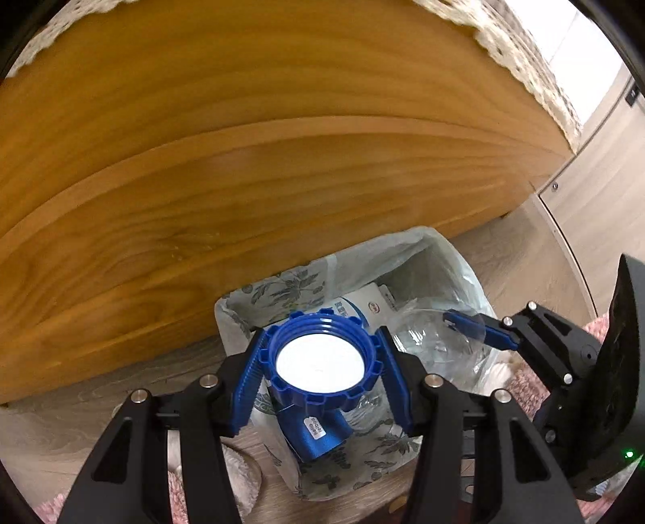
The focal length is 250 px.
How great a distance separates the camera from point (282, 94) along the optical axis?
69 mm

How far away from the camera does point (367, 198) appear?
16.1cm

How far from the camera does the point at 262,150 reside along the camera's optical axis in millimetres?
89

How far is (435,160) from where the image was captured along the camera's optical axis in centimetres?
15.1

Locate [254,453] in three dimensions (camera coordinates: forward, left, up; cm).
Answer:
(29.4, 9.9, -27.6)

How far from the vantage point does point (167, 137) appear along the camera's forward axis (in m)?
0.062

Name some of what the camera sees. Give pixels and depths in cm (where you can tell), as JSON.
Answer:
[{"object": "small white label", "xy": [319, 435], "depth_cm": 19.6}, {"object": "wood floor", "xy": [61, 419]}, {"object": "blue ribbed cap", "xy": [325, 363], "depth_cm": 10.7}]

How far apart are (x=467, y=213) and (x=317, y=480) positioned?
1.338 feet

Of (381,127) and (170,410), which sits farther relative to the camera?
(381,127)

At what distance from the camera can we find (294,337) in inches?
4.59

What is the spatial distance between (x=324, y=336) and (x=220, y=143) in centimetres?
9.8

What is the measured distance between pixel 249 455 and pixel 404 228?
38.3cm

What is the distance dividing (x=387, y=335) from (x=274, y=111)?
10.4cm

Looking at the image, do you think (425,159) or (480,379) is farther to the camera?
(480,379)

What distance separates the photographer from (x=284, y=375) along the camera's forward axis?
10.0 cm

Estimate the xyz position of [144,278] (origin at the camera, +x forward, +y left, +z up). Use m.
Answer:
(0.119, 0.103, -0.004)

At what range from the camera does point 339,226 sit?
181mm

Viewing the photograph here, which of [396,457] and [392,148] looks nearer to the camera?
[392,148]
